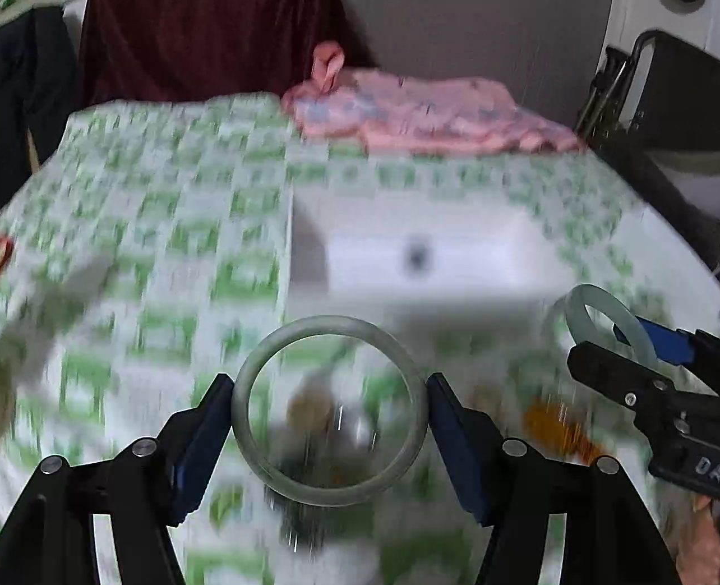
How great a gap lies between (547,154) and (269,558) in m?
0.603

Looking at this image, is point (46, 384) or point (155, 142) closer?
point (46, 384)

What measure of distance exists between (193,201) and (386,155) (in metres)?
0.215

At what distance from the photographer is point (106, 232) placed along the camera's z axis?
24.3cm

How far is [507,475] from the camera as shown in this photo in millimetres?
69

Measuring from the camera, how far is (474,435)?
0.270 ft

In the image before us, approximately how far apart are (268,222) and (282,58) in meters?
0.362

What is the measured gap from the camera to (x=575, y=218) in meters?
0.343

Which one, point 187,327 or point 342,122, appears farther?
point 342,122

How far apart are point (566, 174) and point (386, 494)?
494 mm

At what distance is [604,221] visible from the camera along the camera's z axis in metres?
0.355

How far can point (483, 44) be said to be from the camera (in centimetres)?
62.5

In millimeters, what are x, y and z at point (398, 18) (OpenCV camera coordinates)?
(98, -596, 578)

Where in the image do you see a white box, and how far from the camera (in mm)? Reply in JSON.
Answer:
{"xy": [419, 252], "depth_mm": 264}

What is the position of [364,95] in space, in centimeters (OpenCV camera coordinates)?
(1.2, -29.6, 45.9)

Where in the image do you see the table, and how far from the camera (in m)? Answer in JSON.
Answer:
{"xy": [150, 201], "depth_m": 0.278}

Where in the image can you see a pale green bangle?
(330,491)

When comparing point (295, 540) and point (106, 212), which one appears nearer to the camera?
point (295, 540)

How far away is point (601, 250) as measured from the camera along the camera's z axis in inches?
12.16

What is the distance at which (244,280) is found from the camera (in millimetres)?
224
